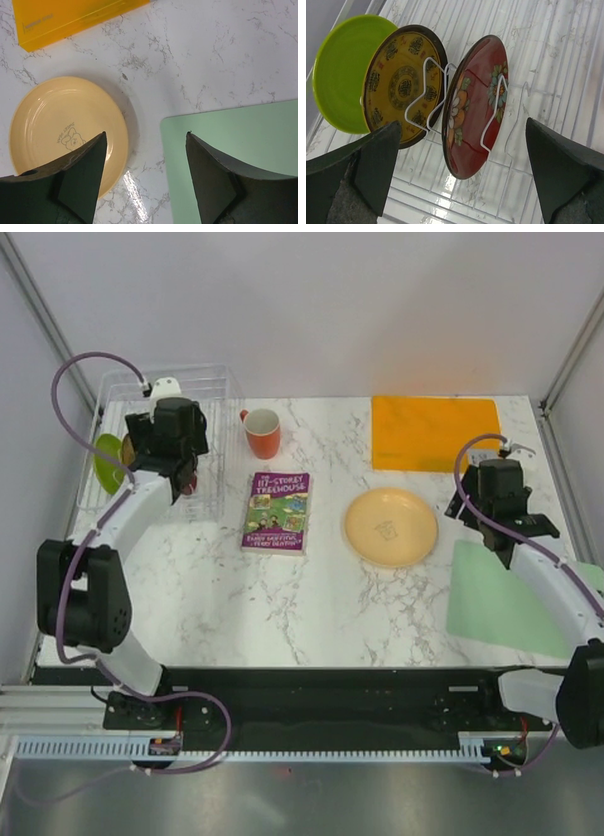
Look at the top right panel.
**Question:** Estimate the left/right move needed to align the gripper with the dark red patterned plate at (473, 114).
**Answer:** right 0.012 meters

**Question:** What is the lateral distance, with direction, from the gripper tips to the lime-green plate at (342, 73)?
**Answer:** left 0.138 meters

**Question:** does the gripper need to shift left to line up with the brown-and-yellow patterned plate at (400, 82)
**Answer:** yes

**Question:** How far does the lime-green plate at (342, 73) lie from the point of view of this shot?
**Answer:** 0.259 meters

